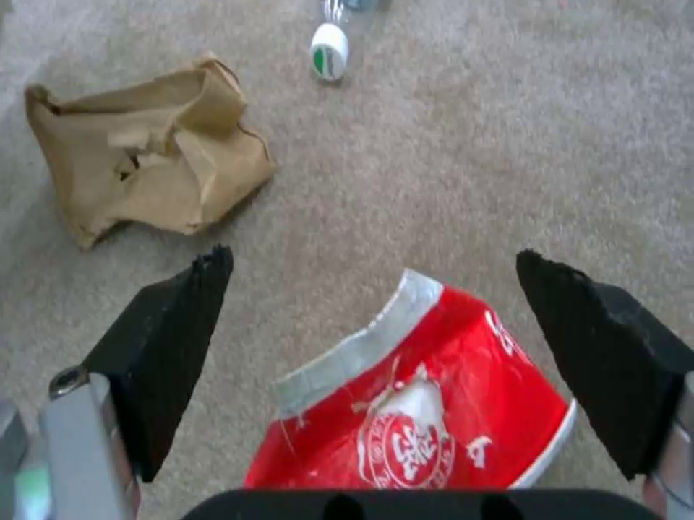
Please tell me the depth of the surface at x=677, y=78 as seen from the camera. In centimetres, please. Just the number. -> 27.9
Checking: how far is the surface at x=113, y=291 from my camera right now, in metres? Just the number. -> 0.247
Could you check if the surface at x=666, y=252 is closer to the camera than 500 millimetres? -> yes
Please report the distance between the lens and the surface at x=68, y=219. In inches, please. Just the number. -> 10.1
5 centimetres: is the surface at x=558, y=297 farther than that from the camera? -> yes
